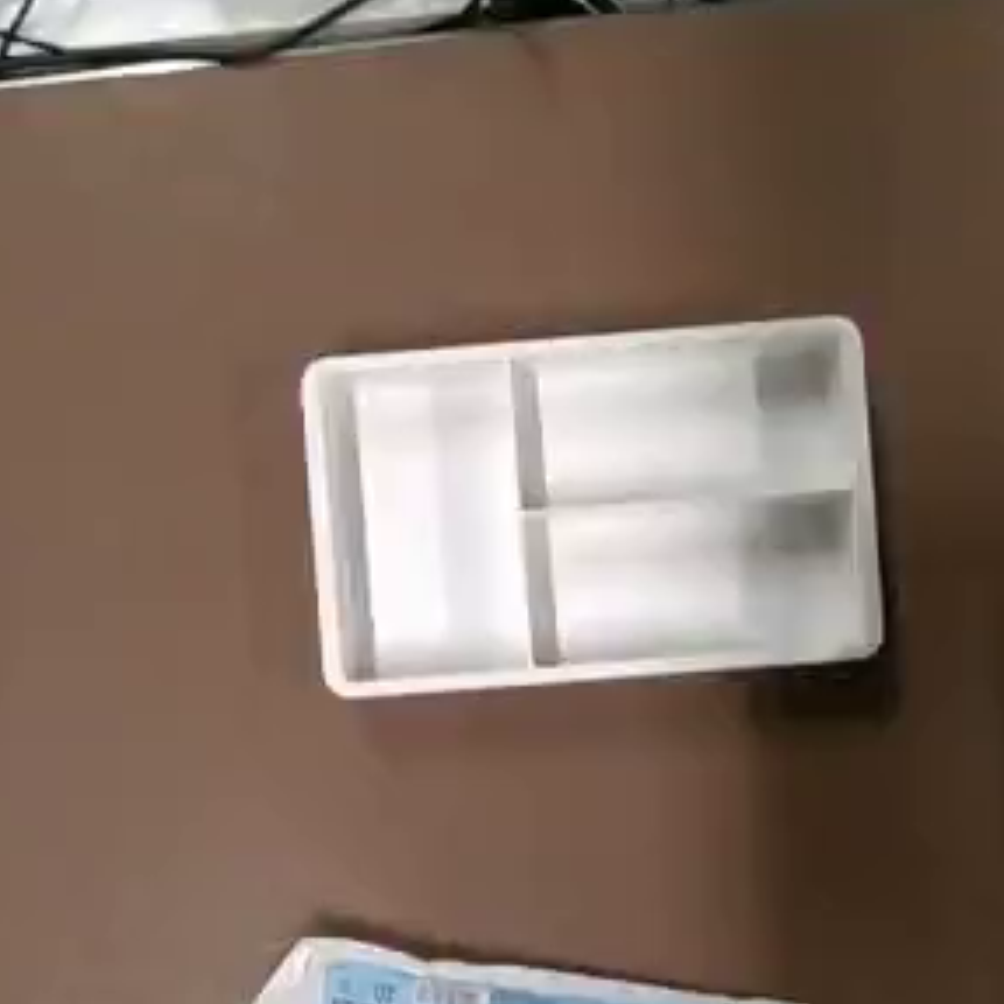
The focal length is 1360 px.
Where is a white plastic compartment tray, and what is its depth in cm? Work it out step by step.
Location: (589, 508)
Endpoints: (312, 528), (871, 486)
Size in the image = √((871 - 312)² + (528 - 486)²) = 561 px
Real size ≈ 23.5 cm
Depth = focal length × real size / size in the image = 1360 × 23.5 / 561 = 57.0 cm
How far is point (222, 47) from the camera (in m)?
0.608
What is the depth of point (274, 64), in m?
0.607
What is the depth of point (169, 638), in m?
0.610
